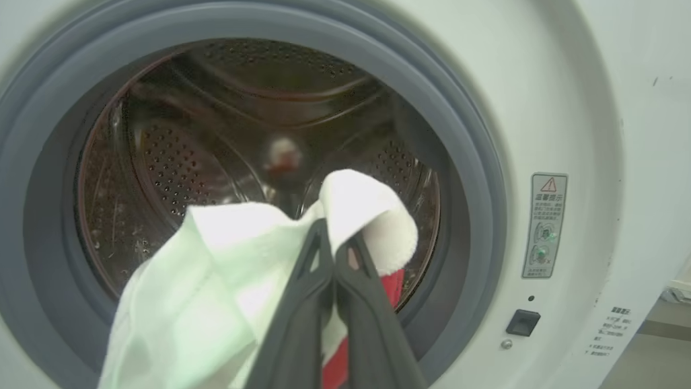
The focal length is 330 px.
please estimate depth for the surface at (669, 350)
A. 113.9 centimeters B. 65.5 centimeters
A. 113.9 centimeters
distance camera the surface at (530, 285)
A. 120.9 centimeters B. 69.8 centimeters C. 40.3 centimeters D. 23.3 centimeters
D. 23.3 centimeters
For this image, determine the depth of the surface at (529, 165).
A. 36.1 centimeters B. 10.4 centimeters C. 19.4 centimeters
C. 19.4 centimeters
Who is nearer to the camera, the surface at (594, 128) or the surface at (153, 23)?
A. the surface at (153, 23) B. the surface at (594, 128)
A. the surface at (153, 23)
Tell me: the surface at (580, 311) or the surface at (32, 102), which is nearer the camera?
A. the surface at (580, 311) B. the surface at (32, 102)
B. the surface at (32, 102)
